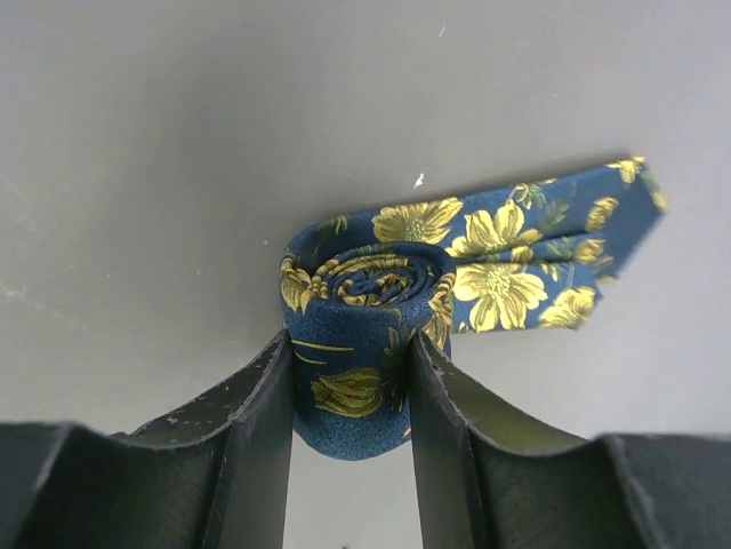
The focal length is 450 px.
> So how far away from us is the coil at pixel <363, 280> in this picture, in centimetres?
It's 15.0 cm away.
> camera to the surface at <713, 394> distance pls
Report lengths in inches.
That's 15.3 in.
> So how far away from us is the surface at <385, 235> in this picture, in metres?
0.176 m, roughly.
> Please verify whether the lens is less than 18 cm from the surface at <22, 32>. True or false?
true
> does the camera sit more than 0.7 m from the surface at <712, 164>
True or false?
false
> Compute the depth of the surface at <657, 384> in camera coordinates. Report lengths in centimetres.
That's 33.7 cm.
